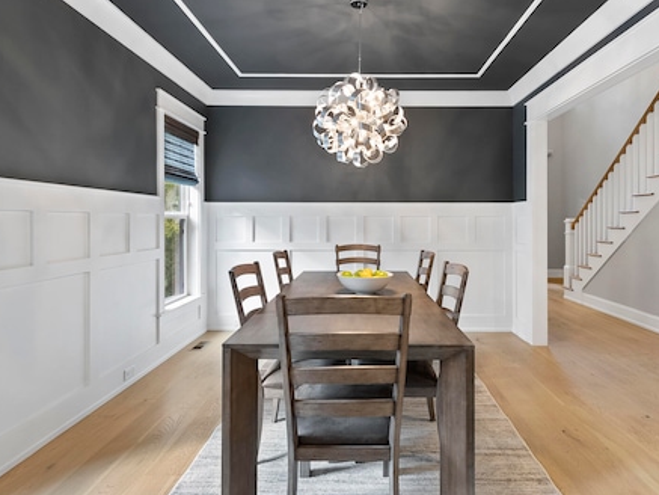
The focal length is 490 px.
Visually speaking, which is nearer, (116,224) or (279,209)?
(116,224)

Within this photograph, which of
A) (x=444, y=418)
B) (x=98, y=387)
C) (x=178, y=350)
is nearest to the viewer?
(x=444, y=418)

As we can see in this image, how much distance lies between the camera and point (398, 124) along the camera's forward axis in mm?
3113

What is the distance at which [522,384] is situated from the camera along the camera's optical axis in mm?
3630

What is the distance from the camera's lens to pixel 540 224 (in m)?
4.70

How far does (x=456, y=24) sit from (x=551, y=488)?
2.94 metres

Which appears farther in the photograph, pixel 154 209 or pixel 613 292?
pixel 613 292

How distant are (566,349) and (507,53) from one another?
2755mm

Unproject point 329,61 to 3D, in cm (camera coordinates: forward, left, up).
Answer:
(429, -1, 166)

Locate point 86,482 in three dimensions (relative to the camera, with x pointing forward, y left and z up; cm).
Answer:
(243, 111, -108)

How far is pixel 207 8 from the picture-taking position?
326 centimetres

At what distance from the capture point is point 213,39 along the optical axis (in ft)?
12.7

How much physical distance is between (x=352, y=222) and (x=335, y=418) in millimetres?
3527

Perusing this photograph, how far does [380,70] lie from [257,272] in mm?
2561

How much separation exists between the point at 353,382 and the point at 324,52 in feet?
10.2

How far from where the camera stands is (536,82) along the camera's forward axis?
443cm

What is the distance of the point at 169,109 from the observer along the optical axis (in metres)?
4.37

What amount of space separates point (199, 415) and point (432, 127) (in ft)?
12.2

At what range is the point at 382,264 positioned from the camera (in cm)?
541

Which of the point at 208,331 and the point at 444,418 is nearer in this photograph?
the point at 444,418

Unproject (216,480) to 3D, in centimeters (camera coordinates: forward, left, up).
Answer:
(240, 52, -108)

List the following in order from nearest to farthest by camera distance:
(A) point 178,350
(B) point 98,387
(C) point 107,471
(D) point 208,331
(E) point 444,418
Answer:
(E) point 444,418
(C) point 107,471
(B) point 98,387
(A) point 178,350
(D) point 208,331

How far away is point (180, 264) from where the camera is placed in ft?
16.8
